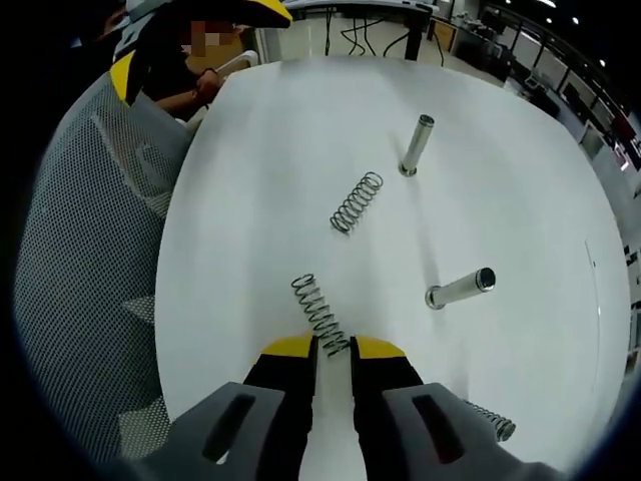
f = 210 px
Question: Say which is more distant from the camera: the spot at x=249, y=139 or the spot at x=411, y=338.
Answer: the spot at x=249, y=139

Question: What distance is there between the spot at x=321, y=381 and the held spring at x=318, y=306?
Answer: about 5.0 centimeters

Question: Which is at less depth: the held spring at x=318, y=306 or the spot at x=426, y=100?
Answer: the held spring at x=318, y=306

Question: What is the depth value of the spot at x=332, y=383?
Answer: about 11.3 centimeters

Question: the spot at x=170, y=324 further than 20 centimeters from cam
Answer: nope

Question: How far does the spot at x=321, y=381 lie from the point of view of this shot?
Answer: about 11.4 centimeters

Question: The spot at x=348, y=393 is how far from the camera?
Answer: about 11.0 centimeters

